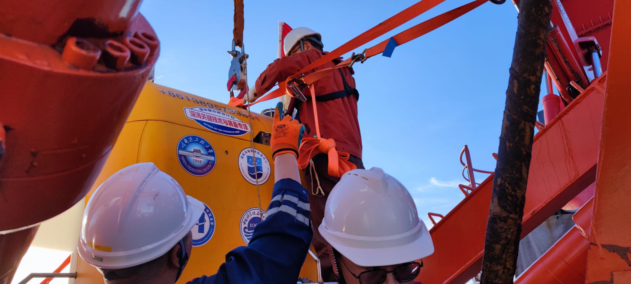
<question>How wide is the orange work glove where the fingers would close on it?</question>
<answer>0.12 metres</answer>
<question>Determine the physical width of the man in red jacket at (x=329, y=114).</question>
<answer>0.58 metres</answer>
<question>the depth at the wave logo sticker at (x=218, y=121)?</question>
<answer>3.12 metres</answer>
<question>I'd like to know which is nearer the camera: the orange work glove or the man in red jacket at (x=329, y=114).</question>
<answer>the orange work glove</answer>
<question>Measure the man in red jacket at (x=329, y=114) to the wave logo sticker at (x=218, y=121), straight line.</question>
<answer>0.59 metres</answer>
